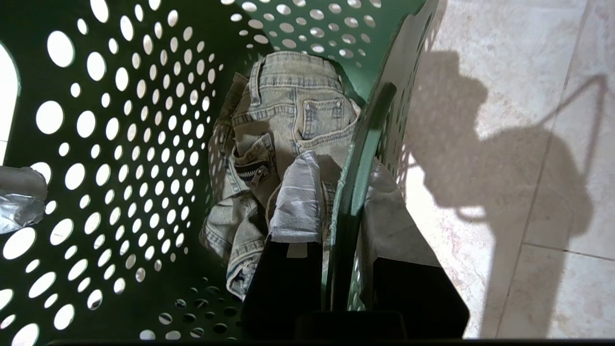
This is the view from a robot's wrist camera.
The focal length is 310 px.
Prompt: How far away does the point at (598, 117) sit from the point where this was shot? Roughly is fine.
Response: 0.43 meters.

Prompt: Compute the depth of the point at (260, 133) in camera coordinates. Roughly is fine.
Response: 0.33 meters.

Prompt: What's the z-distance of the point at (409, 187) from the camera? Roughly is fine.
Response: 0.51 meters.

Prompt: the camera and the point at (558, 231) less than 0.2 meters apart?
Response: No.

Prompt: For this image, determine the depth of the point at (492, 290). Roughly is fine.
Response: 0.50 meters.

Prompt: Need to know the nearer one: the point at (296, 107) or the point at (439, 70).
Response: The point at (296, 107).

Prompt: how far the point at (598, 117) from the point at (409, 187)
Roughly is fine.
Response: 0.28 meters.

